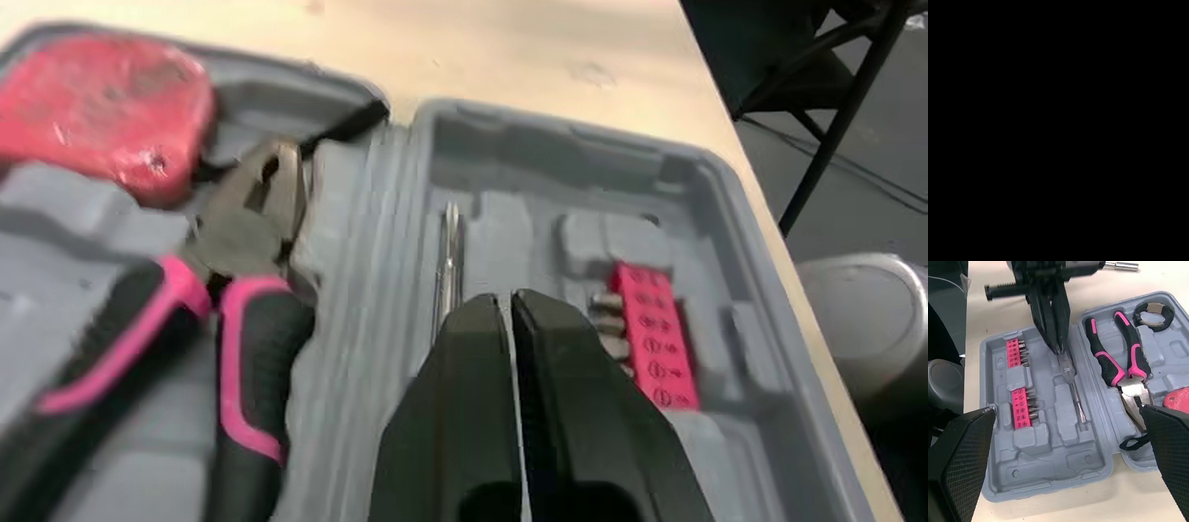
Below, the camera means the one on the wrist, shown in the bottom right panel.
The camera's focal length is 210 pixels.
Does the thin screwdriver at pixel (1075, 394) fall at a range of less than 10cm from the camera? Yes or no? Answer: No.
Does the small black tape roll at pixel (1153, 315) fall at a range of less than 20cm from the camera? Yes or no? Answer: No.
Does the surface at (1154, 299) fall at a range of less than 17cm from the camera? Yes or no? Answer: No.
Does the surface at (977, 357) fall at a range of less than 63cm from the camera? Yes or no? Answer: Yes.
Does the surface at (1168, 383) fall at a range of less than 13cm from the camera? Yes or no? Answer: No.
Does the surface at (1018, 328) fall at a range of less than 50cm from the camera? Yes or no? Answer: Yes.
